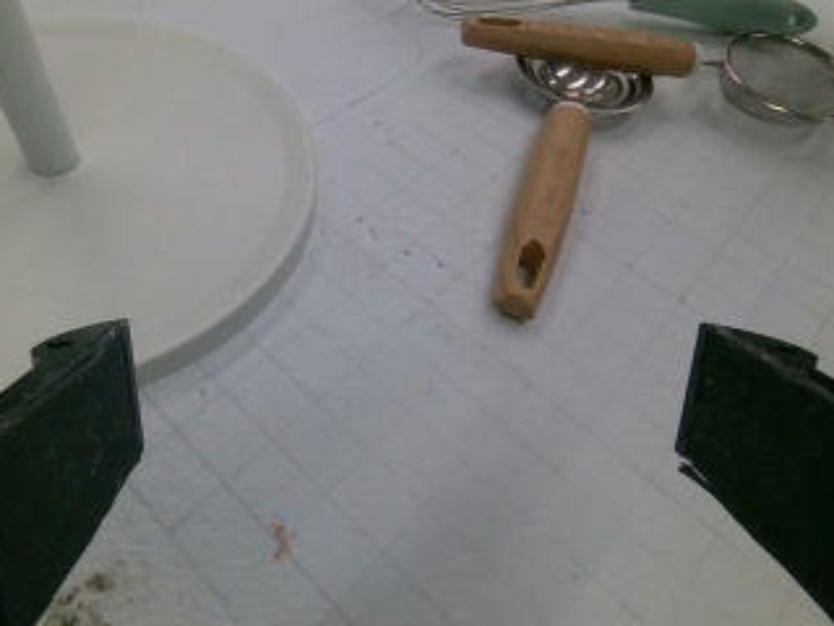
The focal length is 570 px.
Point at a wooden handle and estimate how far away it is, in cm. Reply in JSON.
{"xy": [611, 48], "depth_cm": 28.1}
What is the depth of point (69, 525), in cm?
7.0
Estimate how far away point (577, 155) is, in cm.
24.7
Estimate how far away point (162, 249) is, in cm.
20.2
